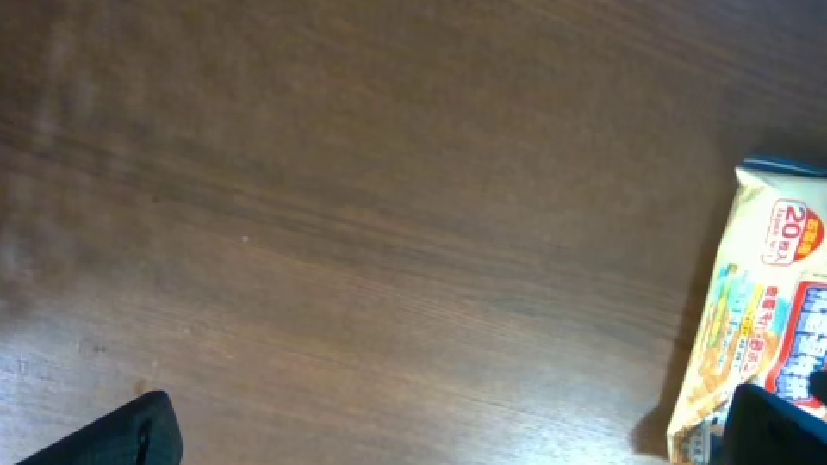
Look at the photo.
Input: how far to the packet at (812, 259) from the fingertips
Output: 12.3 inches
